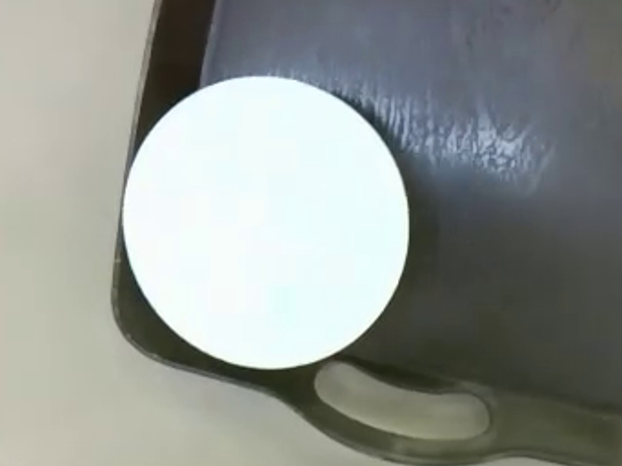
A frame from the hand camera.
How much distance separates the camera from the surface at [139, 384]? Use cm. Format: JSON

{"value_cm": 33.5}

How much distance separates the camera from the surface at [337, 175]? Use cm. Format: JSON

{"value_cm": 24.4}

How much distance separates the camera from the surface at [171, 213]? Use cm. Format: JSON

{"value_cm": 25.6}

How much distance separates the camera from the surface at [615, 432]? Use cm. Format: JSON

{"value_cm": 29.1}

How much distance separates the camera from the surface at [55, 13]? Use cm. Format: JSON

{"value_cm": 31.4}

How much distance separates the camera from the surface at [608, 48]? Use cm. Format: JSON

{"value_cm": 27.1}

